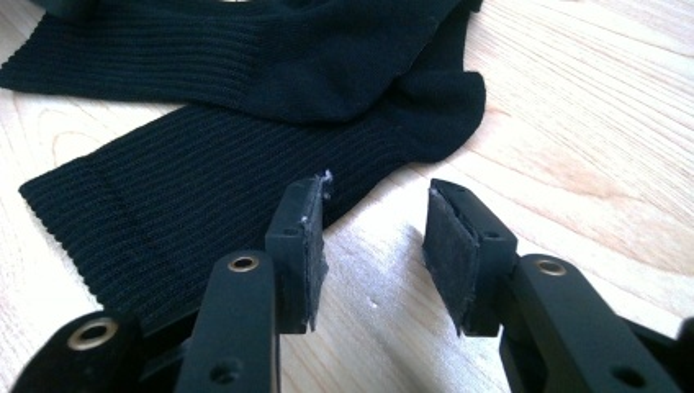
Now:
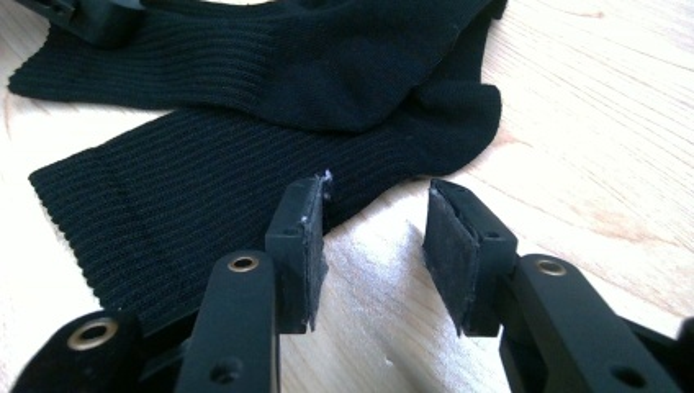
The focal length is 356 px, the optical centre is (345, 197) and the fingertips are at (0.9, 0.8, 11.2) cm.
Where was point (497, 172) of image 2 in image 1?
[478, 142]
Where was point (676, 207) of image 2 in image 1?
[643, 168]
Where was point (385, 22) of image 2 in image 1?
[366, 18]
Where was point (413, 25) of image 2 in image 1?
[393, 19]
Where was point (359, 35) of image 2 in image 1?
[342, 32]
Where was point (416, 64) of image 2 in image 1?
[398, 56]
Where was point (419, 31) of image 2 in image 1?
[400, 25]
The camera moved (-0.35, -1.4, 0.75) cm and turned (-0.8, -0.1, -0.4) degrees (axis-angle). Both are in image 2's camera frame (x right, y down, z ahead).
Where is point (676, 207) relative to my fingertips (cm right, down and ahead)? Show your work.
In image 1: (643, 168)
Lens distortion: small
Without the rotation = (643, 168) rotated by (0.8, 0.1, 0.4) degrees = (645, 165)
Parallax in y = 165 - 207 = -42 px
Pixels from centre = 165 - 197 = -32 px
Depth = (focal length * move down - pixels from centre * move ahead) / parallax = (356 * (-1.4) - (-32) * 0.75) / (-42) = (-498.4 - (-24)) / (-42) = -474.4 / (-42) = 11.3 cm
Right of the camera = (x - centre x) * depth / focal length = (676 - 345) * 11.3 / 356 = 10.5 cm
Down from the camera = (y - centre y) * depth / focal length = (207 - 197) * 11.3 / 356 = 0.3 cm
Offset = (right, down, depth) - fingertips = (10.5, 0.3, 11.3) - (0.9, 0.8, 11.2) = (9.6, -0.5, 0.1) cm
Between the fingers? no
